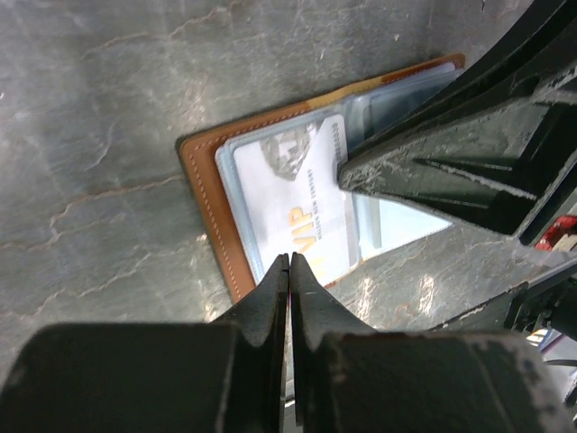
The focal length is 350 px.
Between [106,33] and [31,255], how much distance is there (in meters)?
0.080

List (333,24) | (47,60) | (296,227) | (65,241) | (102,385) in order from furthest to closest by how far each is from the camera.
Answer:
1. (296,227)
2. (333,24)
3. (65,241)
4. (47,60)
5. (102,385)

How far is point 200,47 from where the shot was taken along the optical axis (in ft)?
0.417

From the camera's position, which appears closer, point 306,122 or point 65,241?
point 65,241

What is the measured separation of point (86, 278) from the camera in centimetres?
13.6

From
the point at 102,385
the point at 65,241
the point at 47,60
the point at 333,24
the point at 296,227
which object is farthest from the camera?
the point at 296,227

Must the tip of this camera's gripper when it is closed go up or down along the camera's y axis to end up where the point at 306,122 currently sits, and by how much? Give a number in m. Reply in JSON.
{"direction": "up", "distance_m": 0.062}

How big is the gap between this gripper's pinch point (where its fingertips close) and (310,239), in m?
0.033

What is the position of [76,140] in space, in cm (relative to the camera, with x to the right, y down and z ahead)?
(-7.3, -2.6, 11.8)

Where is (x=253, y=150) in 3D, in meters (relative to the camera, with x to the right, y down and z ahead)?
(-0.017, -0.028, 0.149)

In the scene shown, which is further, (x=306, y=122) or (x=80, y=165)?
(x=306, y=122)

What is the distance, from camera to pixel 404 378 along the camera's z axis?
0.101 ft

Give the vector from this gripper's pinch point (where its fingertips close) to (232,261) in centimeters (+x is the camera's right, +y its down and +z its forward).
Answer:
(-2.7, 0.1, 1.7)

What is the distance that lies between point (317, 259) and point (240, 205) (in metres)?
0.054

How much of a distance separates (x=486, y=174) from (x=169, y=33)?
0.435 feet

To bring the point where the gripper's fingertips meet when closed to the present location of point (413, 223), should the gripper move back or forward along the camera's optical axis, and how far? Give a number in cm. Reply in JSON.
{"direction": "forward", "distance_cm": 6.0}

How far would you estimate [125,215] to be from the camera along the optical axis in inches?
5.33

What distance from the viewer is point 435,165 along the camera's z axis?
15.1 centimetres

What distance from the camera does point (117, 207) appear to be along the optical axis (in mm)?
133

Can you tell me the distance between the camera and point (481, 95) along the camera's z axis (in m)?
0.132

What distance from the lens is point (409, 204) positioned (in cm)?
16.4

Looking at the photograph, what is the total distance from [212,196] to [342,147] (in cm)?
6.5

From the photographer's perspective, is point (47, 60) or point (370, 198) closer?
point (47, 60)

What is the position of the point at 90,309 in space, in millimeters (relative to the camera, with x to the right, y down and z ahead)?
(-82, 37, 142)

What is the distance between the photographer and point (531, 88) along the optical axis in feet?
0.385

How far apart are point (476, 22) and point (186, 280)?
0.207 metres

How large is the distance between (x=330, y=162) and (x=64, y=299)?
12.5cm
